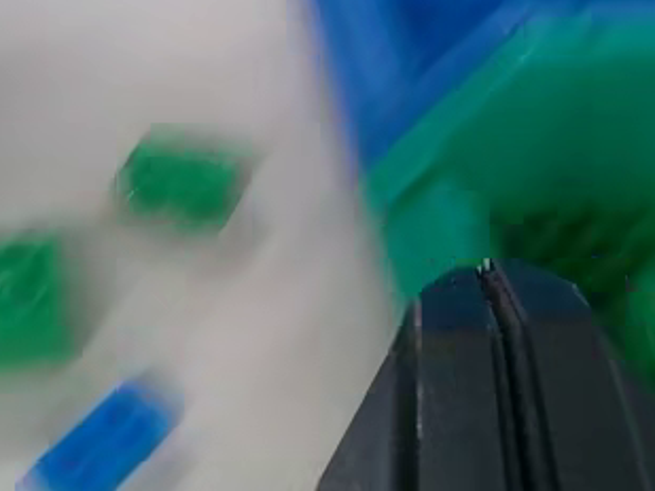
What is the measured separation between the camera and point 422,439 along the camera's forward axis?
6.3cm

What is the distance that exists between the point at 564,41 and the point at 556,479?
5.97 inches

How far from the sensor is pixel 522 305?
7.5 cm

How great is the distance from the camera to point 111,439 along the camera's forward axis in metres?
0.203

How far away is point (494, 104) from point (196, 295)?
0.100 m

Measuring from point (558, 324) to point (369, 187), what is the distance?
0.154 m

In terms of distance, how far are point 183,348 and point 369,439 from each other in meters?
0.169

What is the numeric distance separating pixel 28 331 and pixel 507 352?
6.58 inches

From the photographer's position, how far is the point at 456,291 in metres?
0.080

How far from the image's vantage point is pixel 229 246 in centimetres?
25.3

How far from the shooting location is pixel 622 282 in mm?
218

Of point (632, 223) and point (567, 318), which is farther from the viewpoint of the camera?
point (632, 223)

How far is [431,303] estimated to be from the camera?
7.8 centimetres

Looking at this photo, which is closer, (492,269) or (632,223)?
(492,269)

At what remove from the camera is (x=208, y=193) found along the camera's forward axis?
24.7 cm

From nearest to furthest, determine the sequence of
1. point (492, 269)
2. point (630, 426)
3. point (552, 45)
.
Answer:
point (630, 426) → point (492, 269) → point (552, 45)

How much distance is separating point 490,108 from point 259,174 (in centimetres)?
9.5

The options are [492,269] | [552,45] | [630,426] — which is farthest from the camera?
[552,45]

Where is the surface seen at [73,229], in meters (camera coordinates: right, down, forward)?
(-0.073, -0.005, 0.255)

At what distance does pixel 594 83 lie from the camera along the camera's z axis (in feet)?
0.661

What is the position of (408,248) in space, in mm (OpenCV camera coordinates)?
(20, 1, 209)

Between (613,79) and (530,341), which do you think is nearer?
(530,341)

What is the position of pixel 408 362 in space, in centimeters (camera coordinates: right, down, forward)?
(0.7, 1.0, 7.1)
